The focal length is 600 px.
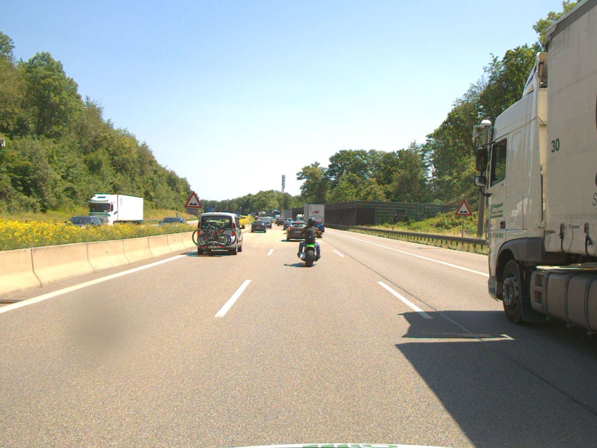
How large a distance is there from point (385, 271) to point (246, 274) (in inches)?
179

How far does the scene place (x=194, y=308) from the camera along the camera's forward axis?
10.7 meters

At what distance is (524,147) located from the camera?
29.7 feet

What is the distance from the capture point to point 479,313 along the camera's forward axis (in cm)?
1047

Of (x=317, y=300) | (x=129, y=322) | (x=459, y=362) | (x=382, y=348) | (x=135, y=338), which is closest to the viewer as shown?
(x=459, y=362)

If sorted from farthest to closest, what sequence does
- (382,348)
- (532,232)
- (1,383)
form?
(532,232), (382,348), (1,383)

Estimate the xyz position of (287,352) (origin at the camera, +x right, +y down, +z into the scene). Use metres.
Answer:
(-0.13, 1.46, 7.18)

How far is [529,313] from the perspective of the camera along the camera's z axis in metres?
9.01

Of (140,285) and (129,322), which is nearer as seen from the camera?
(129,322)

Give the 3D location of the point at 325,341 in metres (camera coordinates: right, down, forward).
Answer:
(0.35, 1.45, 7.81)

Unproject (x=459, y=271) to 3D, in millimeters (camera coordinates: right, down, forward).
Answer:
(5373, 1498, 19887)

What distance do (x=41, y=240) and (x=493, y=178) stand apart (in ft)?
35.3

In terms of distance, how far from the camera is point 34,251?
13.6 metres

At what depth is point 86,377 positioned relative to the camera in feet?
19.7

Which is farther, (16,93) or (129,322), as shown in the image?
(16,93)

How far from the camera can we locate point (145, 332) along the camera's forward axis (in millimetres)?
8475

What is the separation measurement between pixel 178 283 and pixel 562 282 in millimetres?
9487

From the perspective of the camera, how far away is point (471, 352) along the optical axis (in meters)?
7.23

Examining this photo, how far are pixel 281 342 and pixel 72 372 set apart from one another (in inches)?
103

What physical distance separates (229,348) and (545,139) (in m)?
5.07

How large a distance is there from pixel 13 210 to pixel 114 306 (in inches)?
2625

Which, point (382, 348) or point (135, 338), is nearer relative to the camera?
point (382, 348)

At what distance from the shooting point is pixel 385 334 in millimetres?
8351
